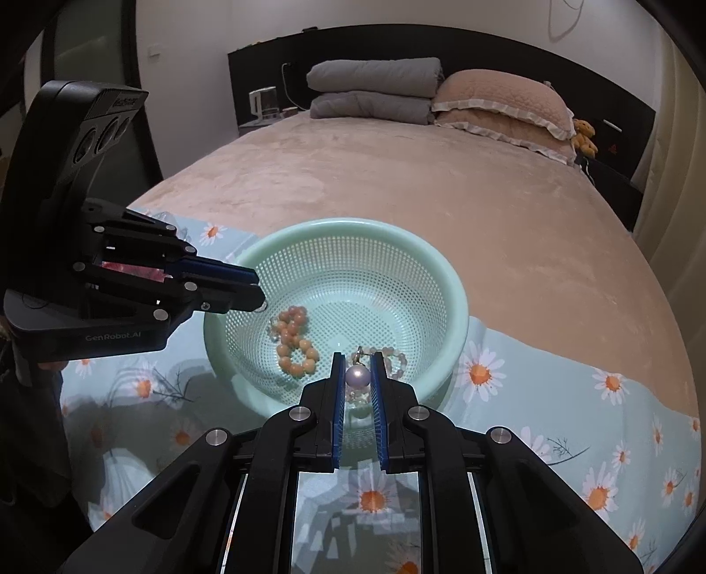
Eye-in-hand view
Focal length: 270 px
how far is it the pearl earring at (358,376) to point (212,293)
A rough figure will do. If something is missing from the image, reply None. Answer: 9 cm
Is point (166,200) nearer to the camera than point (282,349), or the other way round? Answer: point (282,349)
